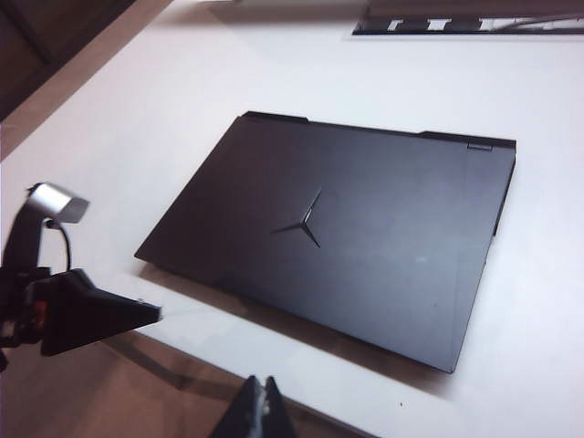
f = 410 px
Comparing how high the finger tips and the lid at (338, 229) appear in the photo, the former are lower.
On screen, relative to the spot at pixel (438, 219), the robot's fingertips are lower.
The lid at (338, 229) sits 33.7 centimeters from the gripper's fingertips.
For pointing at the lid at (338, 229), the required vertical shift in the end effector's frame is down.
